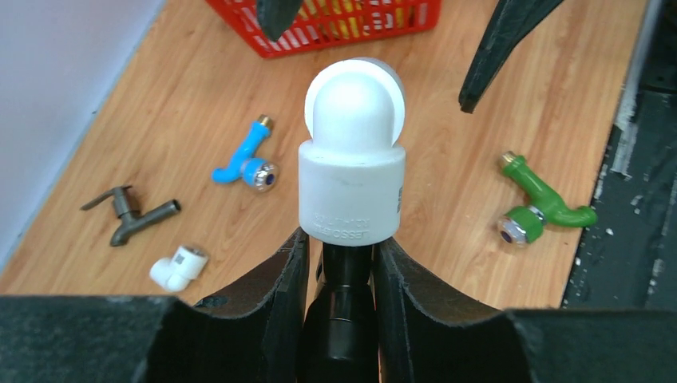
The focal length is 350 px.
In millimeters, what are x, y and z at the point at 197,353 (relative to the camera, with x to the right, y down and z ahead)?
(-13, 14, 31)

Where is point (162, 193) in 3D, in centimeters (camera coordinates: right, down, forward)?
(-25.9, -0.2, 48.7)

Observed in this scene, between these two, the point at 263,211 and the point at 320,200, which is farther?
the point at 263,211

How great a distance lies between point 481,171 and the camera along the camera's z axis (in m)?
0.391

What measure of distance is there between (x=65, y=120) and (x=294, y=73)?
386 millimetres

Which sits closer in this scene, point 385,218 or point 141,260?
point 385,218

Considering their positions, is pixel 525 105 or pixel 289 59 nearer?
pixel 525 105

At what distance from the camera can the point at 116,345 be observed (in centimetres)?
3.2

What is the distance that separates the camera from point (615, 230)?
0.341 meters

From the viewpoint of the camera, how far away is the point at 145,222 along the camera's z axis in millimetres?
459

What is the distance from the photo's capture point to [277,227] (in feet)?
1.411

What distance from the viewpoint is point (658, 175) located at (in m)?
0.345

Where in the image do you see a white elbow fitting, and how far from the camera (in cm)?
(350, 171), 10.3 cm

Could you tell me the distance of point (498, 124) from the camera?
0.403 m

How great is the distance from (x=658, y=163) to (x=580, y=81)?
12.0 cm

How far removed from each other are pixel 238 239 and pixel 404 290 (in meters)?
0.386

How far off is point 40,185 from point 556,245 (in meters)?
0.733

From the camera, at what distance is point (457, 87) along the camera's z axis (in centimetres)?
42.8
